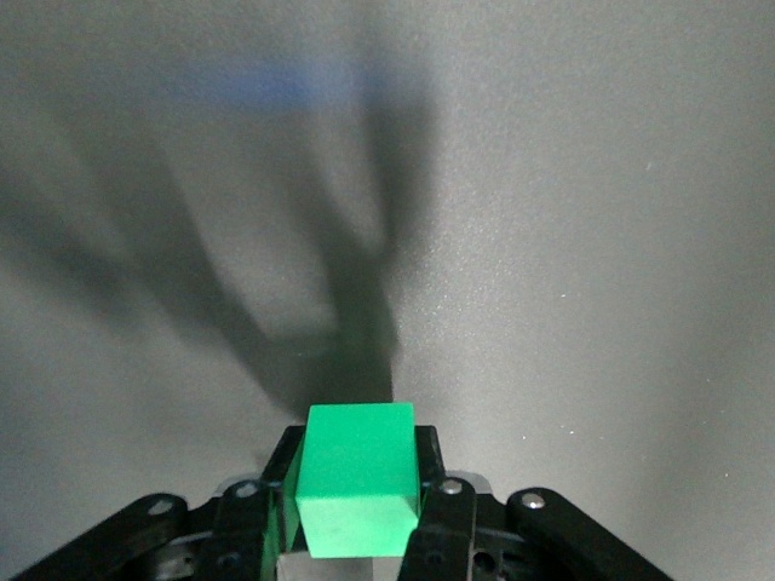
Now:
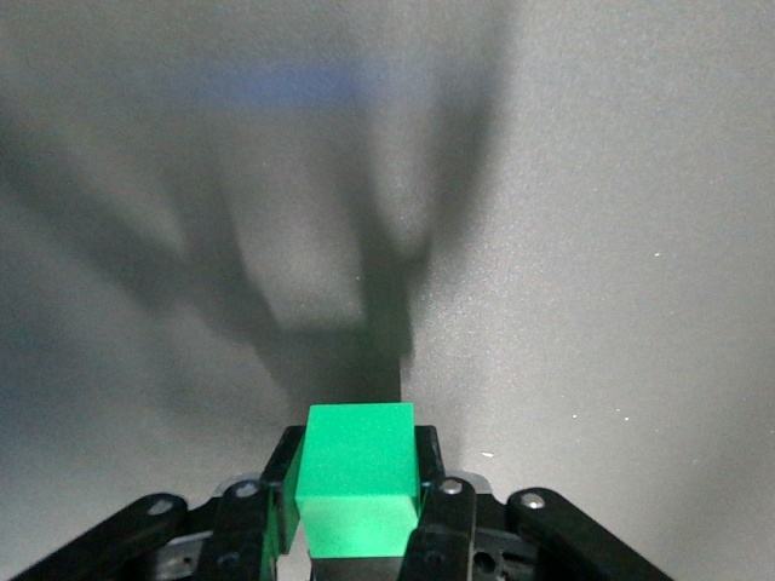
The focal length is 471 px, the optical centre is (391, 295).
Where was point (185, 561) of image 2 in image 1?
on the gripper
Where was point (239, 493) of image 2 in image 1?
on the gripper
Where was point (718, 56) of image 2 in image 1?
[572, 136]
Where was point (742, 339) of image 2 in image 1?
[656, 351]
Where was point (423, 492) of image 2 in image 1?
on the gripper
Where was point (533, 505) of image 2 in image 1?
on the gripper
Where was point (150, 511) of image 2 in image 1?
on the gripper
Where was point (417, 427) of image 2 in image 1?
on the gripper
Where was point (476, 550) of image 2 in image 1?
on the gripper
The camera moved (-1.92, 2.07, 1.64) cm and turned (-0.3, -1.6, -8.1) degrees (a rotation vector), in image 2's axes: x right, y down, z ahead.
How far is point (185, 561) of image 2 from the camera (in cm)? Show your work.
Same point in image 1: it moves with the camera, so can't triangulate
Depth ~ 10.5 cm
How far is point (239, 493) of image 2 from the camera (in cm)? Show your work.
Same point in image 1: it moves with the camera, so can't triangulate
Depth ~ 11.7 cm
